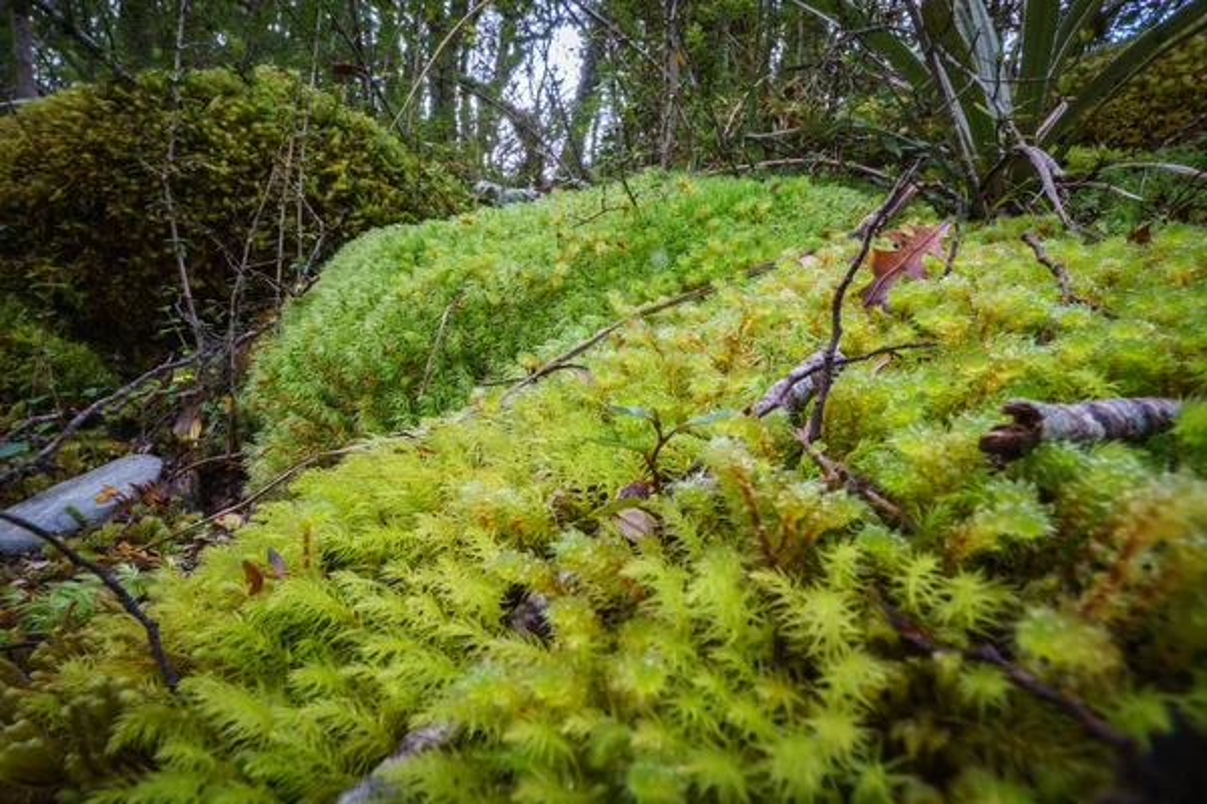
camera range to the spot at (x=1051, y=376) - 292 mm
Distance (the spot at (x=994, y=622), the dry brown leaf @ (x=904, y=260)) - 308 mm
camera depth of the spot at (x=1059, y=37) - 640 mm
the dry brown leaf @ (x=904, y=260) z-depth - 456 mm
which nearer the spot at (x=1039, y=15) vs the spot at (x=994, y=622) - The spot at (x=994, y=622)
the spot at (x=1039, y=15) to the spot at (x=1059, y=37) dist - 35 mm
